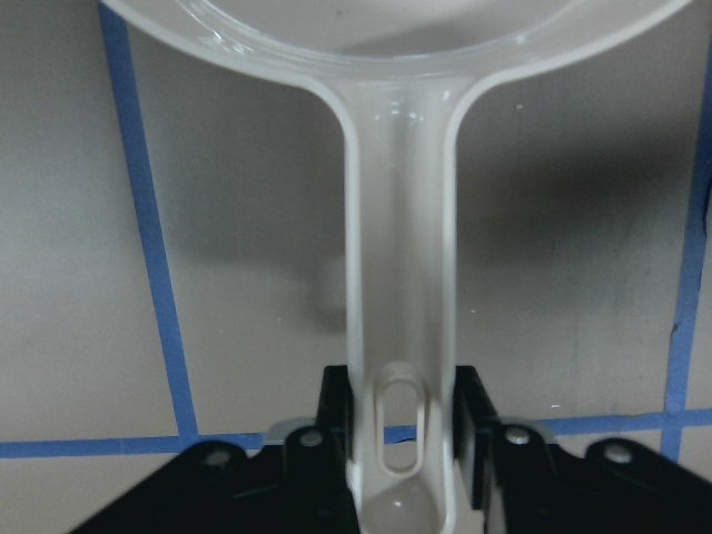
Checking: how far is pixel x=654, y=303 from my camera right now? 0.233 m
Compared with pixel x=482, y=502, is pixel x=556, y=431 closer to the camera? no
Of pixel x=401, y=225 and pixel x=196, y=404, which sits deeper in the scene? pixel x=196, y=404
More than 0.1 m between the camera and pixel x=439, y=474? yes
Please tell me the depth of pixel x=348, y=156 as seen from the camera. 0.146 m
